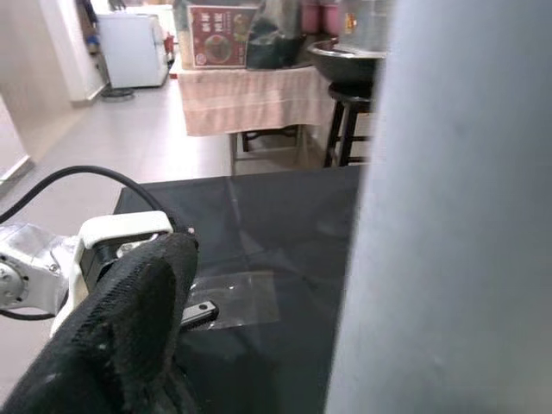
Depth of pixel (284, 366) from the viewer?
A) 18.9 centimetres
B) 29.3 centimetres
B
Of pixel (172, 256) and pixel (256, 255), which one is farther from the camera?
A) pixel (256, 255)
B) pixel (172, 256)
A
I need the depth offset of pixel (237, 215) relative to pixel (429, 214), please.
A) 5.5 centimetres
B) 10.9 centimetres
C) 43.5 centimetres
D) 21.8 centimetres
C
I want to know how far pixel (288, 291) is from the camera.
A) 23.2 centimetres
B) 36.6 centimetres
B
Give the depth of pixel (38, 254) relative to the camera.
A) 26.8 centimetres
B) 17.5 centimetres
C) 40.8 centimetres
A
